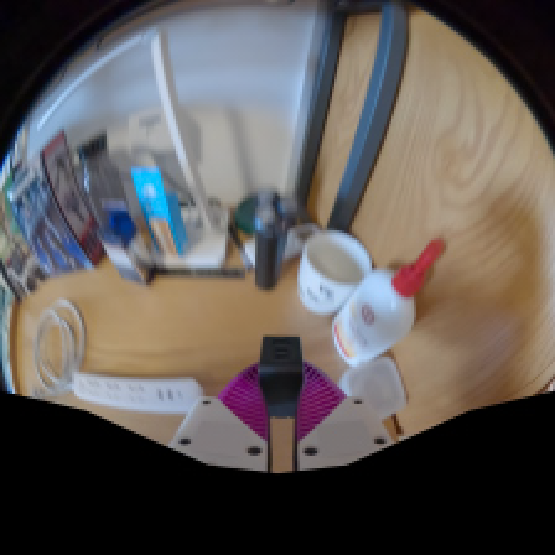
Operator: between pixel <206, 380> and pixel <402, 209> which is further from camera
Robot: pixel <206, 380>
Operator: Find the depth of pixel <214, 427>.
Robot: 7.2 cm
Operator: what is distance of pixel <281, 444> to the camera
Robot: 21.1 cm
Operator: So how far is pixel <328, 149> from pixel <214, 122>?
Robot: 23.0 cm
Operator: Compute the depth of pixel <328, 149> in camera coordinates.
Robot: 35.6 cm
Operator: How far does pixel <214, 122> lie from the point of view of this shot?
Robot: 33.0 cm
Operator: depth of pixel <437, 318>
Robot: 18.0 cm
